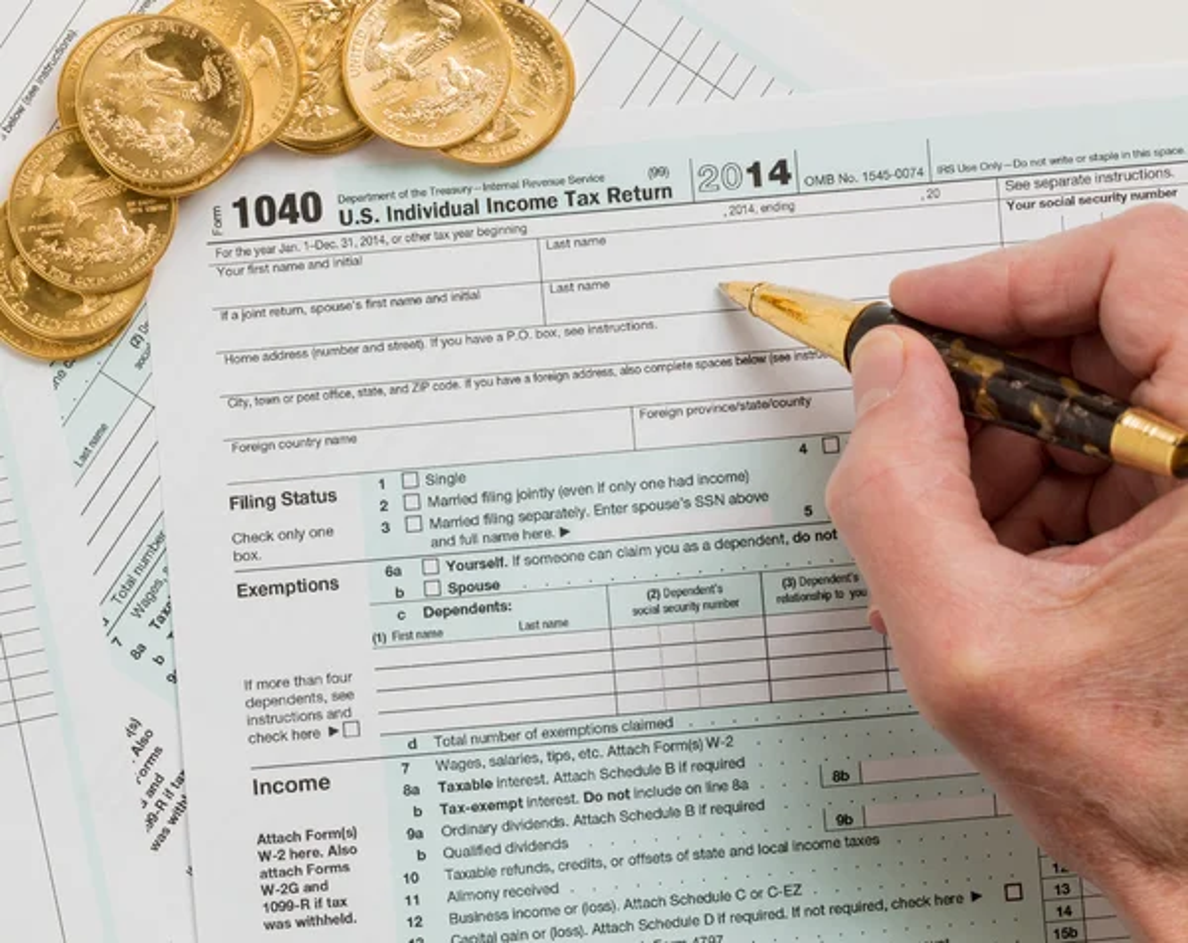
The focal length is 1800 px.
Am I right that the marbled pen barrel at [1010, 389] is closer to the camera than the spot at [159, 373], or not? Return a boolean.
true
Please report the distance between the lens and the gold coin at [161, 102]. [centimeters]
34.8
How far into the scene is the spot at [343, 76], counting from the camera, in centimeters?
34.8
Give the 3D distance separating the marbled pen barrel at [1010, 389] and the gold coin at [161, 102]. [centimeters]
17.0
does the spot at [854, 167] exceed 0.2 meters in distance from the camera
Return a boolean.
true
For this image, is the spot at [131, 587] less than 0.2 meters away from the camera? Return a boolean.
false
